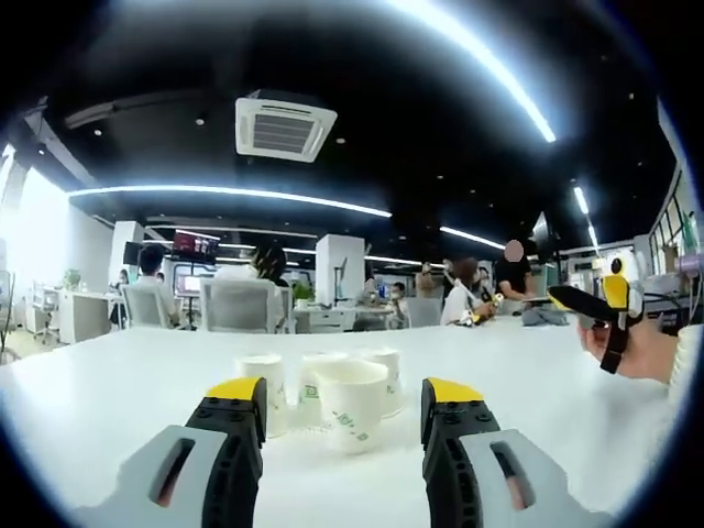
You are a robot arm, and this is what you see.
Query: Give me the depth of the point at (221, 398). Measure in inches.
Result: 3.1 inches
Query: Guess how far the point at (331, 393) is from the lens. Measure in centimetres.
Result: 16.8 centimetres
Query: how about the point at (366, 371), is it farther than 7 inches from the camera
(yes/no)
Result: Yes
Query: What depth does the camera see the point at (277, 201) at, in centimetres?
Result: 424.8 centimetres
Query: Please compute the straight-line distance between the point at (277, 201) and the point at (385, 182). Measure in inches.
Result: 85.6 inches
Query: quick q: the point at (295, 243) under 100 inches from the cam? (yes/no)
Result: No
